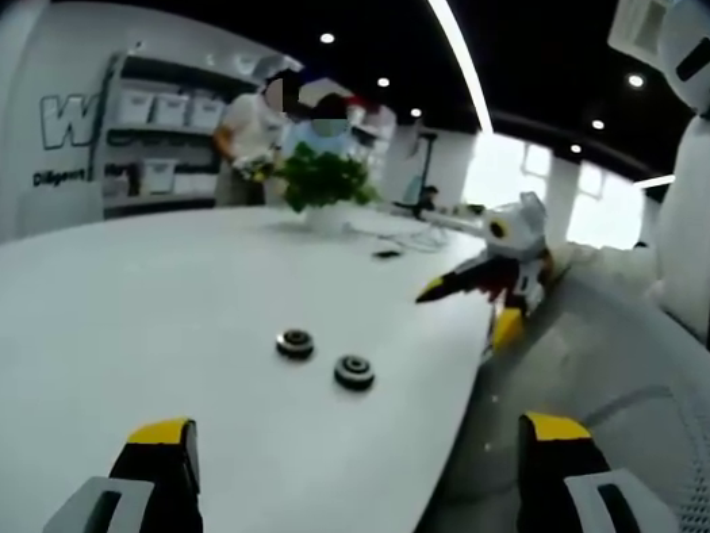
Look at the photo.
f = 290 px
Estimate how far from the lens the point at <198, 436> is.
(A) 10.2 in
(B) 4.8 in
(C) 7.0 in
(C)

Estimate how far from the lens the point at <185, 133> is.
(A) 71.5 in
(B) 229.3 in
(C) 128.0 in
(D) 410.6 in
(A)

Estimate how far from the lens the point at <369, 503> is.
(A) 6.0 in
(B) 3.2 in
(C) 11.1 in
(A)

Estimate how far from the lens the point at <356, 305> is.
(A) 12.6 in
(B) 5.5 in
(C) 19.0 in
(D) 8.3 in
(C)

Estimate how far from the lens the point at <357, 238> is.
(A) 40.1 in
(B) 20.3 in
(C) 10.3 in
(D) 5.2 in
(A)

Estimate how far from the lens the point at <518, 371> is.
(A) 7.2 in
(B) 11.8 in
(B)

